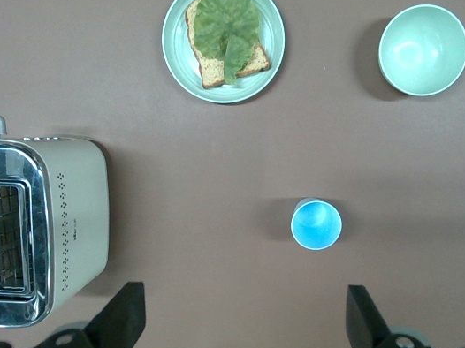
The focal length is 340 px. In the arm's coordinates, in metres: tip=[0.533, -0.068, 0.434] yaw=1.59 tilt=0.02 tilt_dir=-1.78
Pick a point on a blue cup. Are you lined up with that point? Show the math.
Blue cup: at (316, 221)
Where the gripper would land: (267, 188)
Error right in the picture ≈ 0.084 m
Error up in the picture ≈ -0.056 m
Picture right, in the arm's axes = (cos(yaw), sin(yaw)) = (cos(1.59), sin(1.59)) = (-0.019, 1.000)
Picture up, in the arm's axes = (-sin(yaw), cos(yaw)) = (-1.000, -0.019)
Move = error right · picture right + error up · picture up = 0.084 · (-0.019, 1.000) + (-0.056) · (-1.000, -0.019) = (0.054, 0.085) m
New position = tip + move = (0.533, -0.068) + (0.054, 0.085) = (0.587, 0.017) m
Distance to move = √(0.054² + 0.085²) = 0.101 m
Lined up (within 0.02 m)? 0.101 ≥ 0.02, so no
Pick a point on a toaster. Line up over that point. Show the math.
Toaster: at (44, 183)
Where the gripper would land: (267, 188)
Error right in the picture ≈ -0.280 m
Error up in the picture ≈ 0.033 m
Picture right, in the arm's axes = (cos(yaw), sin(yaw)) = (cos(1.59), sin(1.59)) = (-0.019, 1.000)
Picture up, in the arm's axes = (-sin(yaw), cos(yaw)) = (-1.000, -0.019)
Move = error right · picture right + error up · picture up = -0.280 · (-0.019, 1.000) + 0.033 · (-1.000, -0.019) = (-0.028, -0.281) m
New position = tip + move = (0.533, -0.068) + (-0.028, -0.281) = (0.505, -0.349) m
Distance to move = √((-0.028)² + (-0.281)²) = 0.282 m
Lined up before moving (within 0.02 m)? 0.282 ≥ 0.02, so no
